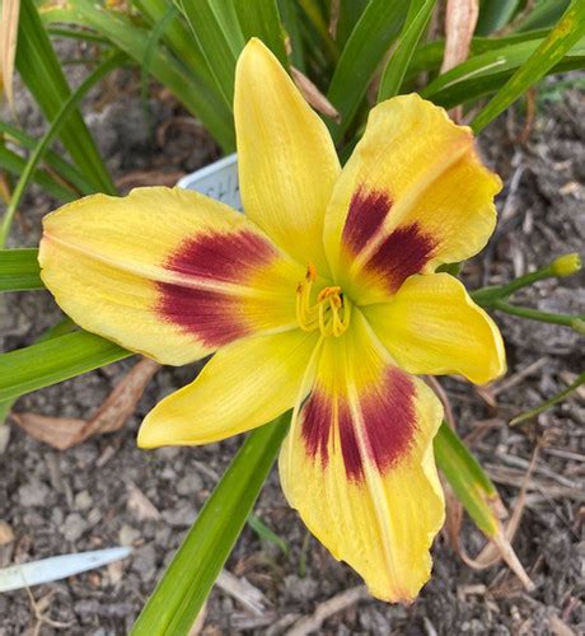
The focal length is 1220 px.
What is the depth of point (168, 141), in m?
0.54
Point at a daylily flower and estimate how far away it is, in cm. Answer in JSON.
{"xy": [307, 307], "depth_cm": 35.2}
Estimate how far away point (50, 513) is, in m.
0.46
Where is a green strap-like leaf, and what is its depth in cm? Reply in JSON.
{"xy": [467, 480], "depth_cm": 39.0}
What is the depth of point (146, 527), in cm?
45.0
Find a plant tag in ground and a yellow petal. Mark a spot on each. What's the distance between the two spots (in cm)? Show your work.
Plant tag in ground: pixel (216, 181), depth ~ 41.1 cm
Yellow petal: pixel (366, 463), depth ~ 33.2 cm
Offset in the image plane ~ 9.7 cm
Depth offset = 41.1 - 33.2 = 7.9 cm
Distance = sqrt(offset in the image plane**2 + depth offset**2) = sqrt(9.7**2 + 7.9**2) = 12.5 cm
